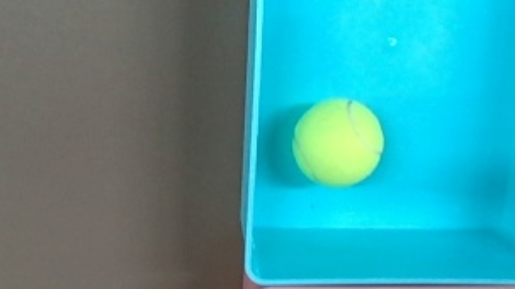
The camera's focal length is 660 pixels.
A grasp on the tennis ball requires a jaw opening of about 6.5 centimetres.
